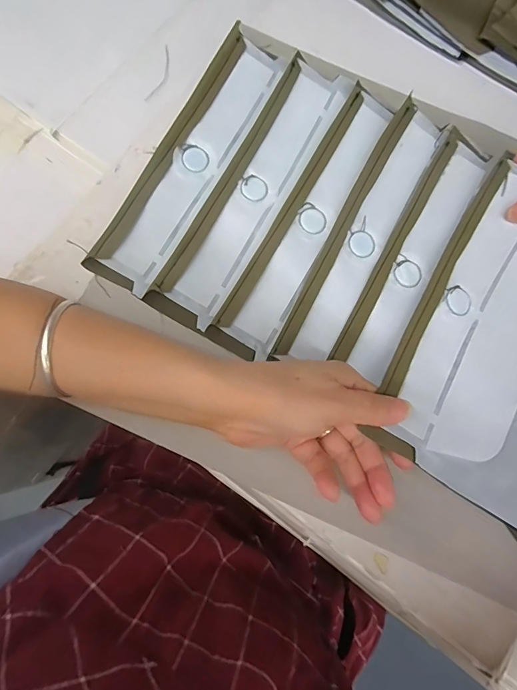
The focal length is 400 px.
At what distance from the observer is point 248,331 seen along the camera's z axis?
12.01 inches

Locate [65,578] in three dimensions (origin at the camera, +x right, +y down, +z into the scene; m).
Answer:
(-0.111, 0.134, 0.229)

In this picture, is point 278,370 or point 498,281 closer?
point 278,370

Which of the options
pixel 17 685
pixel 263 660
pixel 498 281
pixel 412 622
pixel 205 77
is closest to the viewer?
pixel 17 685

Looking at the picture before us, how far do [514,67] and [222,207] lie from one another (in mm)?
294

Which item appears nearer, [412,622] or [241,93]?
[412,622]

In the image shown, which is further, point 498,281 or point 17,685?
point 498,281

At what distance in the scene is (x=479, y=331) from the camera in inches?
12.00

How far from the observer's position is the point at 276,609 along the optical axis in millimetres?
284

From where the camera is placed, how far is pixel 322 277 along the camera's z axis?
313mm

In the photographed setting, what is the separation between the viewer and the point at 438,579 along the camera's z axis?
0.913 ft

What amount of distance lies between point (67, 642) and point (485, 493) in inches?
10.74

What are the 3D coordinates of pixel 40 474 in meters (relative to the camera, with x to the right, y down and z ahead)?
(-0.339, 0.200, 0.616)

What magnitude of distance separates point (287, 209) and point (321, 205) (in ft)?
0.095

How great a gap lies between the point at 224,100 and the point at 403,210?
0.596 feet

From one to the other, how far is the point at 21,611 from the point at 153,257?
240mm

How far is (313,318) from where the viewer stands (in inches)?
12.15

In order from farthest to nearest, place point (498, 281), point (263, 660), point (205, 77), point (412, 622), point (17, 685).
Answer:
point (205, 77) > point (498, 281) > point (412, 622) > point (263, 660) > point (17, 685)

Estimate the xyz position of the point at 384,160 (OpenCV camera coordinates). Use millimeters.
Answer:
(104, -152, 328)

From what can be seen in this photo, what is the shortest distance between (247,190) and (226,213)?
2.7 cm

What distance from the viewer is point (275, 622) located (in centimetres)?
26.7

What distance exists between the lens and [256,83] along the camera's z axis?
1.150 ft

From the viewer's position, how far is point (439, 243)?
1.051 feet
